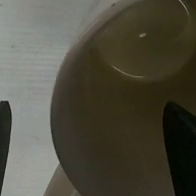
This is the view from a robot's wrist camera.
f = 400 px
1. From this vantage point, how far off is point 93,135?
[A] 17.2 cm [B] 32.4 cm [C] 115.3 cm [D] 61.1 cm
[A]
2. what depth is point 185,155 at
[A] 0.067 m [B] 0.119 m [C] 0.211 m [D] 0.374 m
[B]
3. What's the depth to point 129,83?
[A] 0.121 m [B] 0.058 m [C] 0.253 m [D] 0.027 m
[C]
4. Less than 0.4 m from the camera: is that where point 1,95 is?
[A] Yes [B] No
[A]
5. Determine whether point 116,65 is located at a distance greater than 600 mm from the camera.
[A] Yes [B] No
[B]
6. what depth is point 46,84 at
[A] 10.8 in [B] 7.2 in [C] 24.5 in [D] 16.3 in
[A]
